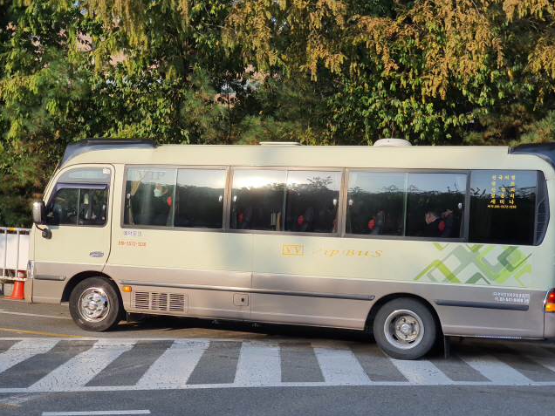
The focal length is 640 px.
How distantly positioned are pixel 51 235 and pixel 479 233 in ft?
19.9

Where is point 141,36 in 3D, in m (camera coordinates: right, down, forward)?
(-2.57, -3.26, 12.11)

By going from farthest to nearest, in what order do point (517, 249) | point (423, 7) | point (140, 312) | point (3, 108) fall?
point (3, 108) → point (423, 7) → point (140, 312) → point (517, 249)

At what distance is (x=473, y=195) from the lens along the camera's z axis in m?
7.93

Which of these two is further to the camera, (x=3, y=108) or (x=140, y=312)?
(x=3, y=108)

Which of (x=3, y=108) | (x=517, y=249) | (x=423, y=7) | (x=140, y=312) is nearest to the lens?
(x=517, y=249)

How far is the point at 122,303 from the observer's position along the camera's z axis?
9343 millimetres

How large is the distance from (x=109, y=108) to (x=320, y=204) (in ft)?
24.8

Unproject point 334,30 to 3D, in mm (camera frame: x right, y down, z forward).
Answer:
(1133, -3528, 12651)

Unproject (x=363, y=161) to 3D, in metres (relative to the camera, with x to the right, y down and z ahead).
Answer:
(1.13, -0.61, 8.41)

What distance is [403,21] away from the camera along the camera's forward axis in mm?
13182

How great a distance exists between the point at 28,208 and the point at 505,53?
12029 millimetres

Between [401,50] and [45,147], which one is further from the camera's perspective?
[45,147]

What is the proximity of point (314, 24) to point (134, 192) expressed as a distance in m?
4.86

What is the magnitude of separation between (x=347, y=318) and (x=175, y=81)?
25.5 feet

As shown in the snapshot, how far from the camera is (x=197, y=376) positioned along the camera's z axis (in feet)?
22.8

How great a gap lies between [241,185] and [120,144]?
2.04 m

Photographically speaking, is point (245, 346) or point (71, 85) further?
point (71, 85)

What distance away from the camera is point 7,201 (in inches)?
647

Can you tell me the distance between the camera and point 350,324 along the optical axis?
8272mm

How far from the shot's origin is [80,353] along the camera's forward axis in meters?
7.95

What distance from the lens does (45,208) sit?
30.9ft

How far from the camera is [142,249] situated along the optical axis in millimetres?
9086
